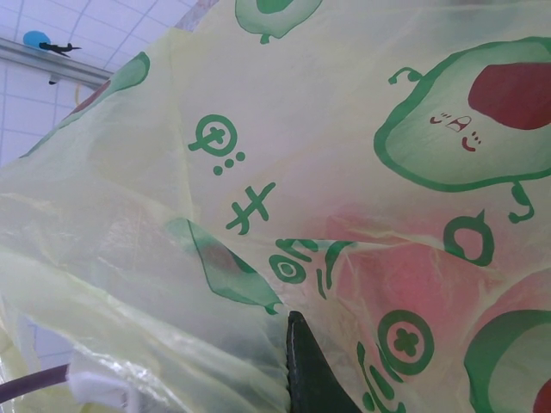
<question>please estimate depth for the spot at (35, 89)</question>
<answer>0.680 meters</answer>
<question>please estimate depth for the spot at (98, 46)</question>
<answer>0.647 meters</answer>
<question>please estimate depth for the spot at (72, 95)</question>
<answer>0.725 meters</answer>
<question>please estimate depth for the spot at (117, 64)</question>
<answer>0.715 meters</answer>
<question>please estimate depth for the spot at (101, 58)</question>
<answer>0.694 meters</answer>
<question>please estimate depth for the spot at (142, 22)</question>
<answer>0.570 meters</answer>
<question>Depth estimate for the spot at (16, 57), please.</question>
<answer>0.644 meters</answer>
